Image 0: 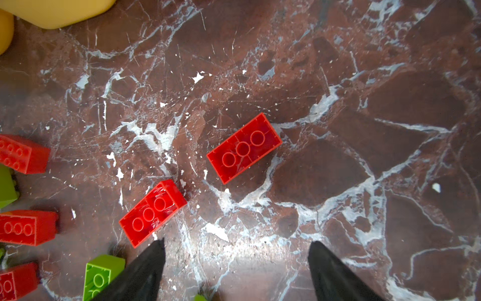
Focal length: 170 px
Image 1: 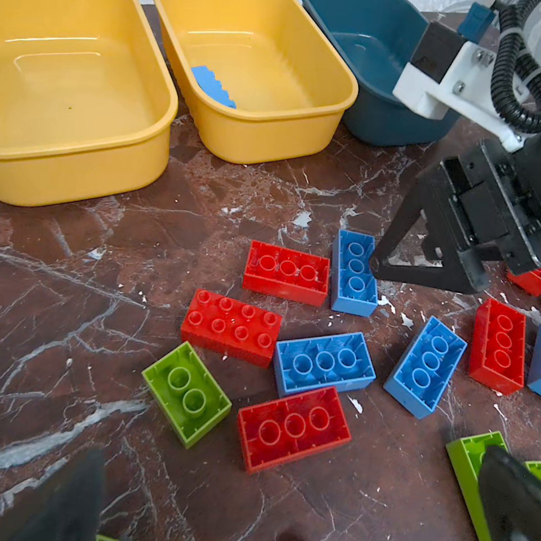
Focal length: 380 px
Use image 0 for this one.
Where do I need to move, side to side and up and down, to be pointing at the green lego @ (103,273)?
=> left: 0.140 m / down: 0.106 m
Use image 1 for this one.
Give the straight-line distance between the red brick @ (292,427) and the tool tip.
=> 0.150 m
